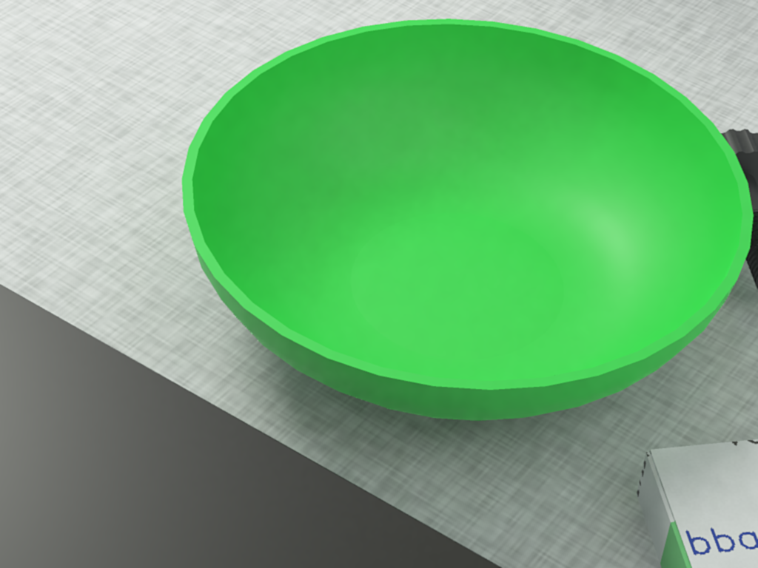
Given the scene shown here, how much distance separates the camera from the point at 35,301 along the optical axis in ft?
1.62

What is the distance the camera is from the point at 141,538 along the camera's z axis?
0.38 m

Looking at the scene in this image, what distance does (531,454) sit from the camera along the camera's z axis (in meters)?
0.46

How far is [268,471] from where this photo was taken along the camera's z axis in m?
0.40

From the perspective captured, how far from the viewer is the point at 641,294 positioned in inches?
19.37

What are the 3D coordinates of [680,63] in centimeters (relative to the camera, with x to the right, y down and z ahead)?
(10.9, -8.0, 59.6)

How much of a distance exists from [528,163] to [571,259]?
0.134 feet

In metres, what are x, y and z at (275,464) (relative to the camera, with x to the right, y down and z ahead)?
(-0.025, 0.044, 0.399)

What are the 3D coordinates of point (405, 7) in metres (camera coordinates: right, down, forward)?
(0.010, -0.103, 0.615)

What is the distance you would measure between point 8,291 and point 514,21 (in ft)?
0.81

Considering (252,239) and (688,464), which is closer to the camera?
(688,464)

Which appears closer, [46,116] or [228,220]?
[228,220]

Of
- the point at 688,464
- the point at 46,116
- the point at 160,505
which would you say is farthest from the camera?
the point at 46,116

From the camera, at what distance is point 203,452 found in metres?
0.40

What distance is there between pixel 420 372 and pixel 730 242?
9.6 centimetres

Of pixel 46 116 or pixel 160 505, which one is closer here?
pixel 160 505

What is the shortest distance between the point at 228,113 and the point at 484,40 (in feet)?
0.30

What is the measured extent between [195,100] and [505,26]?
11.3cm

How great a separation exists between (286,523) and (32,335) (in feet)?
0.30

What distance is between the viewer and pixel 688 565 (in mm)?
411

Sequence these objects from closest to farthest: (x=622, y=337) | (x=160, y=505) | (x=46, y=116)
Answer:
(x=160, y=505)
(x=622, y=337)
(x=46, y=116)

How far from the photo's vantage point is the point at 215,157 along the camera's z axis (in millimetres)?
493

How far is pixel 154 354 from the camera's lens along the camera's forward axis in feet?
1.58
